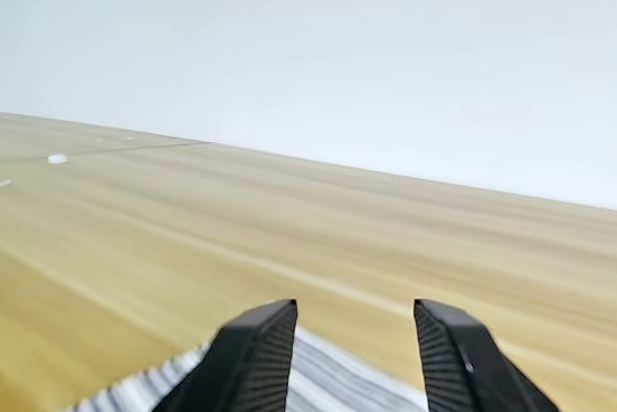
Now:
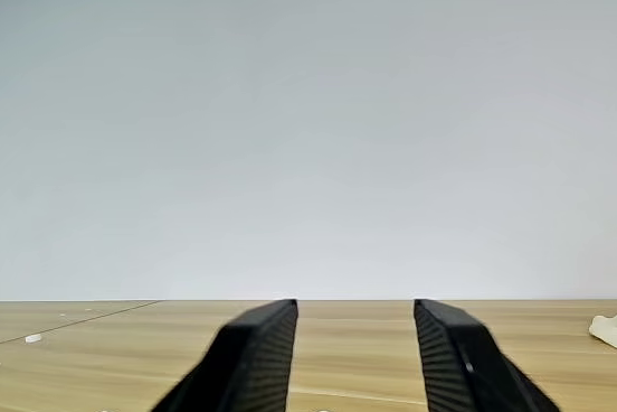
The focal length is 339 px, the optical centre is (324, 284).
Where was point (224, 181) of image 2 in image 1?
out of view
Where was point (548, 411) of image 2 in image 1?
on the gripper
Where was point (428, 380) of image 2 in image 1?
on the gripper
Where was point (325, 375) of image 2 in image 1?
hidden
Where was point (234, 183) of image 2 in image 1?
out of view
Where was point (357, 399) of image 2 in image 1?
out of view
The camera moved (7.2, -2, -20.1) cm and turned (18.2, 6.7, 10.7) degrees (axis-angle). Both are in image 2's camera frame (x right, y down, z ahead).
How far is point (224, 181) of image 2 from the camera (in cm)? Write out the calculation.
In image 1: out of view, so can't triangulate
Depth by eye ≈ 68.9 cm
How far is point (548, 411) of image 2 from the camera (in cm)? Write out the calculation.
In image 1: it moves with the camera, so can't triangulate
Depth by eye ≈ 6.0 cm
